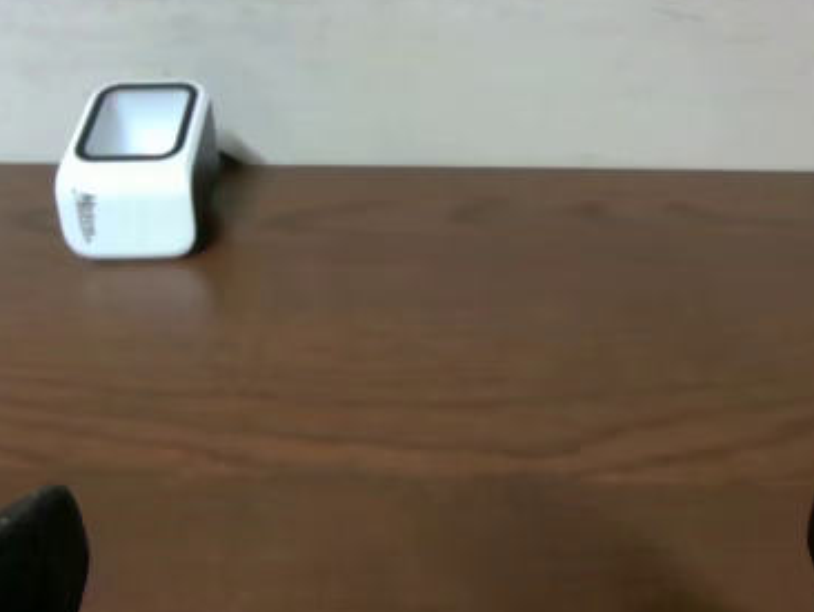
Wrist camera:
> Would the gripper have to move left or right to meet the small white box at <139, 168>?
Left
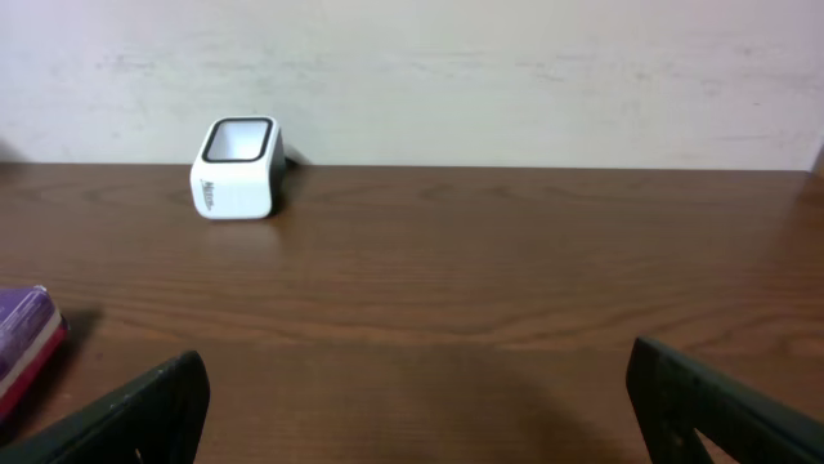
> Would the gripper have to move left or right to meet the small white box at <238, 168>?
Left
